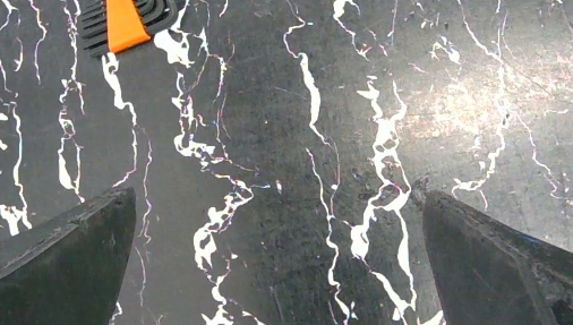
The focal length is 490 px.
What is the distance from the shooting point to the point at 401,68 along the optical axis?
313 mm

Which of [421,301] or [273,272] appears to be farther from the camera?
[273,272]

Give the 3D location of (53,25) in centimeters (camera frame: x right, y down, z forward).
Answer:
(-18.4, -10.8, 38.0)

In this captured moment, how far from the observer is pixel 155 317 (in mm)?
346

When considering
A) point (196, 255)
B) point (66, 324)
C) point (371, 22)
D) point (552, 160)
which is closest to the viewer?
point (66, 324)

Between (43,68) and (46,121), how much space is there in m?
0.043

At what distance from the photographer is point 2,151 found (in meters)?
0.385

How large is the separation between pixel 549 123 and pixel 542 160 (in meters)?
0.022

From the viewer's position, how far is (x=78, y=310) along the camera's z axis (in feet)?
0.363

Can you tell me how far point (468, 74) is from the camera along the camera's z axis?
0.303m

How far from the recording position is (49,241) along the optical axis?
0.327 ft

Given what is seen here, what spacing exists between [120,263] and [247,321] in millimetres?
204

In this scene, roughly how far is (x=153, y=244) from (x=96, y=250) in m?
0.236

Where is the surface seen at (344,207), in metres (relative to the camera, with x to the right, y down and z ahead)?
(0.038, 0.029, 0.317)

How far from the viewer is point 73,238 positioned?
10.7 cm

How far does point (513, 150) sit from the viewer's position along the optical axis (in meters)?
0.294

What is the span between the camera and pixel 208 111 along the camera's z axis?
34.4 cm

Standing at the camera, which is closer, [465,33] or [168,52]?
[465,33]

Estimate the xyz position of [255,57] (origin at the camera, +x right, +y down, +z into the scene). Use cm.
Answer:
(-2.2, -7.3, 33.8)

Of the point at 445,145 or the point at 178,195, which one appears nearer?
the point at 445,145

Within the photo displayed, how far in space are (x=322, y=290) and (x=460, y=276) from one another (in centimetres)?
20.6

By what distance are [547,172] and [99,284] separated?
262 millimetres

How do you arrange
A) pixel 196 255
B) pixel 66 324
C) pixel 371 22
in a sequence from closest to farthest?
pixel 66 324
pixel 371 22
pixel 196 255
